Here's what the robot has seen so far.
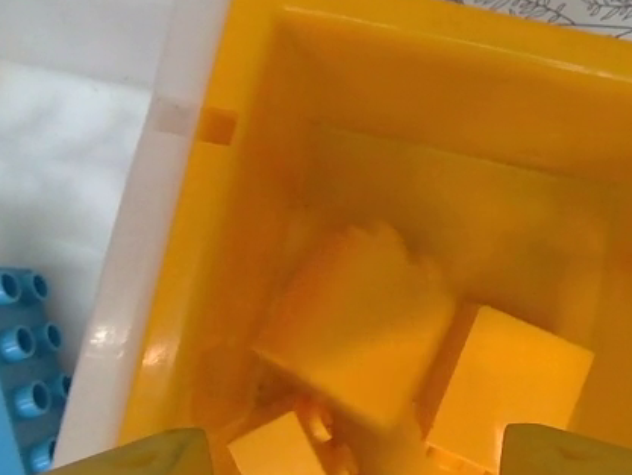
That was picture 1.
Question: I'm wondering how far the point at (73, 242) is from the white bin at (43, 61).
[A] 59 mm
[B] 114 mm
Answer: [A] 59 mm

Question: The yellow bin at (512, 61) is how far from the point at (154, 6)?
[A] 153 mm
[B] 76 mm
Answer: [B] 76 mm

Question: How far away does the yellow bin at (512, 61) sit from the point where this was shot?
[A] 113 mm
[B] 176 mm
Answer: [A] 113 mm

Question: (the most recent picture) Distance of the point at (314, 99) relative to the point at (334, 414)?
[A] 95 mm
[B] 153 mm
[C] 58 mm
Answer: [A] 95 mm

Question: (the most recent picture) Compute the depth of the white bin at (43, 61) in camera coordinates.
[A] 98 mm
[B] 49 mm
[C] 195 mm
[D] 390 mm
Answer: [C] 195 mm

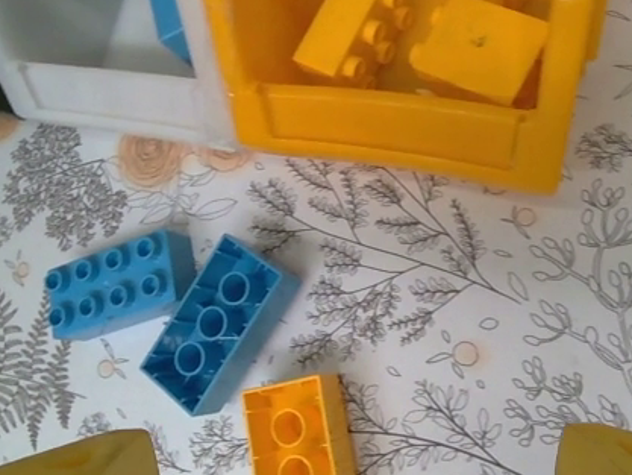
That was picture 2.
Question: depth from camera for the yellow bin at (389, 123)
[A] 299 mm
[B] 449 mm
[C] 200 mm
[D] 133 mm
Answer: [C] 200 mm

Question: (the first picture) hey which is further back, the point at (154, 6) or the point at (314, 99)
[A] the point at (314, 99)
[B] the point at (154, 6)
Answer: [A] the point at (314, 99)

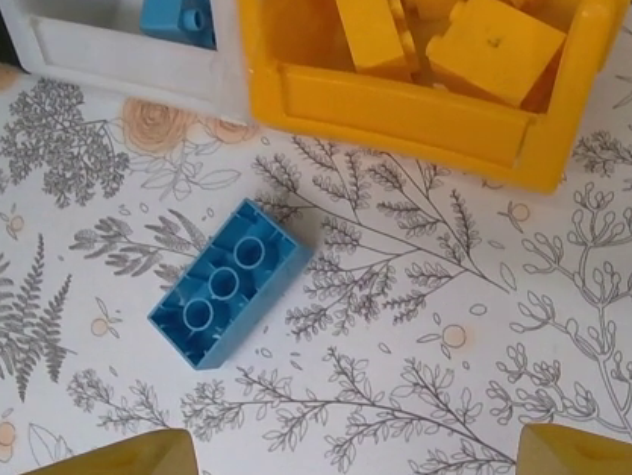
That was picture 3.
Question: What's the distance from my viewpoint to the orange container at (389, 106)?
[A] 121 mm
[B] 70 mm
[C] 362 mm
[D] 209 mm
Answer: [D] 209 mm

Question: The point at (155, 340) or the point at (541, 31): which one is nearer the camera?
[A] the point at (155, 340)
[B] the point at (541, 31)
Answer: [B] the point at (541, 31)

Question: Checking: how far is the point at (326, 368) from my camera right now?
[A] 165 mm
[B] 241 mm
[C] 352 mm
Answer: [B] 241 mm

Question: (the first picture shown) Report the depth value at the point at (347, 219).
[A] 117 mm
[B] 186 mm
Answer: [B] 186 mm

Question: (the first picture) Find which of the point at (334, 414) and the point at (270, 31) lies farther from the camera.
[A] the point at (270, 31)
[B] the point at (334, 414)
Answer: [B] the point at (334, 414)

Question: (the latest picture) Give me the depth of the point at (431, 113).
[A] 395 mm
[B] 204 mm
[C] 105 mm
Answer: [B] 204 mm

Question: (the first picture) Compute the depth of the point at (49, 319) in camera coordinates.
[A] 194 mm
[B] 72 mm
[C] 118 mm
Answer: [A] 194 mm

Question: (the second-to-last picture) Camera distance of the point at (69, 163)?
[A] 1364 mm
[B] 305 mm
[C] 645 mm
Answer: [B] 305 mm

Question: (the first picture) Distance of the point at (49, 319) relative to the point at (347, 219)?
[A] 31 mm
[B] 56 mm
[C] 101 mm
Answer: [C] 101 mm

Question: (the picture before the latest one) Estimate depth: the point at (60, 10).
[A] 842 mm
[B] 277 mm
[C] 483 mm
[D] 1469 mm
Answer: [B] 277 mm

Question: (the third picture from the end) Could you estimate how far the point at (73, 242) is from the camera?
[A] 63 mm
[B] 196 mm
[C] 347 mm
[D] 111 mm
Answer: [B] 196 mm

